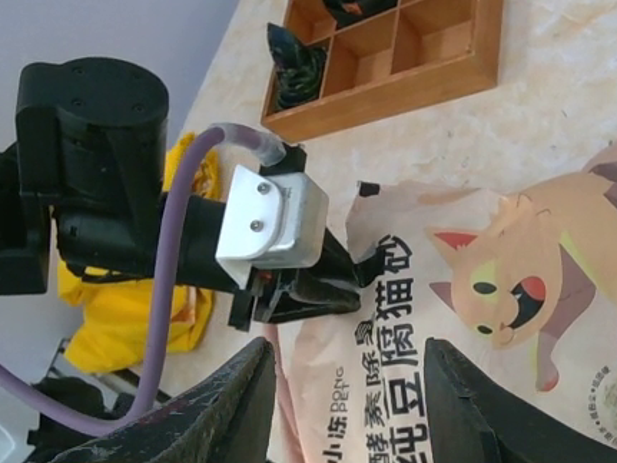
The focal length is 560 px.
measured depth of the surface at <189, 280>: 35.0 cm
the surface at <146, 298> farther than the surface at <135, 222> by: 33.7 cm
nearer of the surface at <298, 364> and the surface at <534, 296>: The surface at <534, 296>
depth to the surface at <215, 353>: 61.8 cm
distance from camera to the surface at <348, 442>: 36.4 cm
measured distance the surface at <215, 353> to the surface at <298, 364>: 22.8 cm
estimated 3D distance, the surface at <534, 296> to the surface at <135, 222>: 23.6 cm
